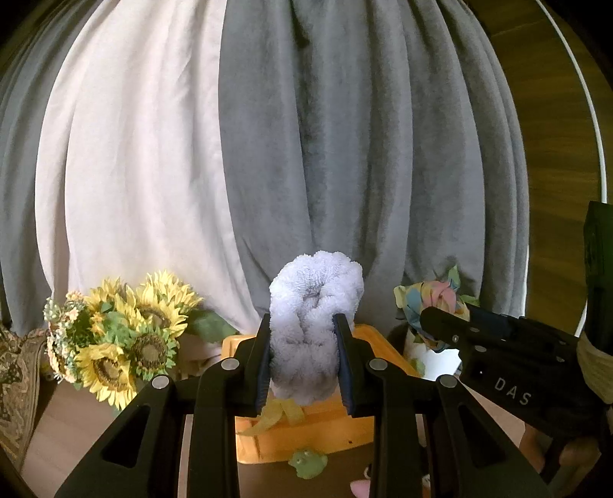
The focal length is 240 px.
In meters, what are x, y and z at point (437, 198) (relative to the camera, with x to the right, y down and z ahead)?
(0.274, -0.126, 0.414)

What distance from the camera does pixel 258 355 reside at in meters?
0.082

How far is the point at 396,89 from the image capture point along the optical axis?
31.1cm

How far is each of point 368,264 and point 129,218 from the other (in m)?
0.451

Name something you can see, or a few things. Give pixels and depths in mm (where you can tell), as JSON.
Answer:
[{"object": "orange box", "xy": [307, 433], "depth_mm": 290}, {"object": "brown table", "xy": [77, 421]}, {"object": "yellow cloth", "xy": [276, 416], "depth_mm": 231}, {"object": "small green soft toy", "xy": [308, 462], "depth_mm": 239}, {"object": "fluffy white towel", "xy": [314, 326], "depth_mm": 102}]

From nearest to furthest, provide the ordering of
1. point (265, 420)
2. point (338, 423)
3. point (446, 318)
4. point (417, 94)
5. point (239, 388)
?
point (239, 388) → point (446, 318) → point (265, 420) → point (338, 423) → point (417, 94)

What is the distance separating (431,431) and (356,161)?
17.23 inches

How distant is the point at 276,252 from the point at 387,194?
217mm

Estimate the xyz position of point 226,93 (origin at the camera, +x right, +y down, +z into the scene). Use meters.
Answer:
(-0.146, -0.315, 0.344)

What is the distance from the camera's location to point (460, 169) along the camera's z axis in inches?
14.23

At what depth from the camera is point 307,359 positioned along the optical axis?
0.295 ft

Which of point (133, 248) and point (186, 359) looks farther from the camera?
point (186, 359)

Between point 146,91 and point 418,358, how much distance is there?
0.692 metres

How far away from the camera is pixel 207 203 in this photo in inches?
15.04

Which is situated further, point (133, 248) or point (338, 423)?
point (133, 248)

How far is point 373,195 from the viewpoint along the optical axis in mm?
417

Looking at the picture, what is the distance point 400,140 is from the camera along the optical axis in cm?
33.8

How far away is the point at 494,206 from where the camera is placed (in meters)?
0.359
